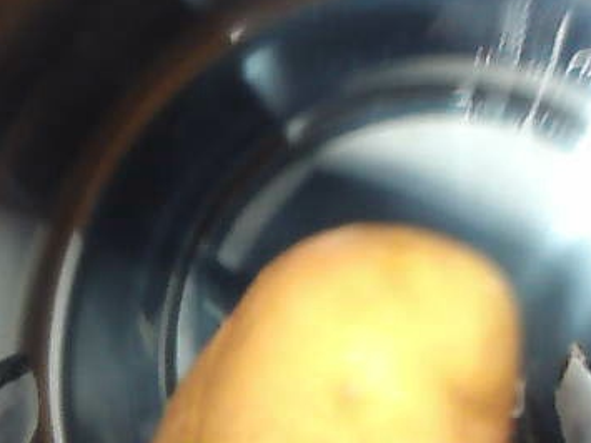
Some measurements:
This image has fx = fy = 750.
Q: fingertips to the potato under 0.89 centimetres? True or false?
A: False.
